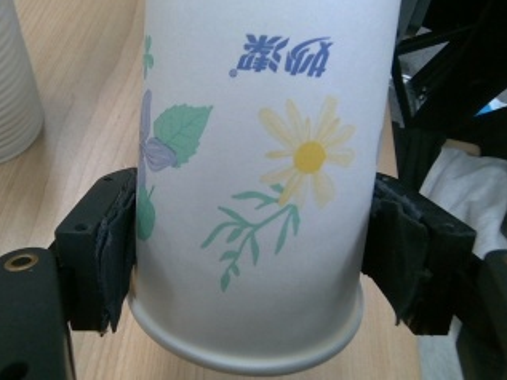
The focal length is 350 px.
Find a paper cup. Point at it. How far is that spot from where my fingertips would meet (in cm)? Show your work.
Where the fingertips would meet: at (239, 211), depth ≈ 11.4 cm
Paper cup: at (267, 66), depth ≈ 6.4 cm
Forward = object depth - fingertip depth = 6.4 - 11.4 = -5.0 cm
Right of the fingertips ≈ 0.1 cm
Down from the fingertips ≈ -3.0 cm
Distance = √(forward² + right² + down²) = √((-5.0)² + 0.1² + (-3.0)²) = 5.8 cm
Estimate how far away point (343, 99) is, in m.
0.07
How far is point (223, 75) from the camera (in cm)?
6.6
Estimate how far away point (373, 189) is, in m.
0.08
